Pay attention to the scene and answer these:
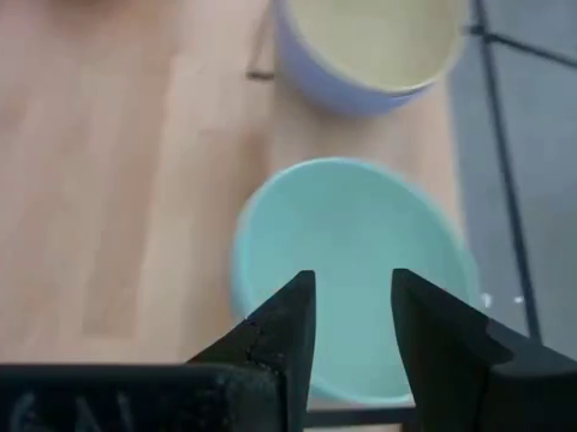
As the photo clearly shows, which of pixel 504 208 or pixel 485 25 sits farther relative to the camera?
pixel 485 25

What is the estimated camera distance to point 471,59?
1.965m

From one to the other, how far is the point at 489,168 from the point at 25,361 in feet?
6.082

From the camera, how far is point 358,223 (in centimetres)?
23.7

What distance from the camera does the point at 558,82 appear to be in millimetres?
2104

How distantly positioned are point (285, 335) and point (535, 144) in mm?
2244

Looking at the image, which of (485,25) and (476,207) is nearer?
(476,207)

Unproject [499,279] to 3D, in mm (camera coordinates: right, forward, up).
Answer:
(888, 1571, -266)

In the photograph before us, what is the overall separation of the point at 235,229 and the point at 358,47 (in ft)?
0.788

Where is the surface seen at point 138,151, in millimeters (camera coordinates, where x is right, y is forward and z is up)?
(-171, 459, 74)

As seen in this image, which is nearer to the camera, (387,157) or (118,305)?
(387,157)

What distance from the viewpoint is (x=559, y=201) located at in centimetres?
180.9

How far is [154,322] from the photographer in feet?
1.336

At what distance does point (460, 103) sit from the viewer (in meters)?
1.837

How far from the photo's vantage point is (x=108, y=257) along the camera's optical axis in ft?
1.362

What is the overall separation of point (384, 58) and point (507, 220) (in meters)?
1.632

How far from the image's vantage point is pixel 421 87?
0.953 feet

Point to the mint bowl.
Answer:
[341,240]
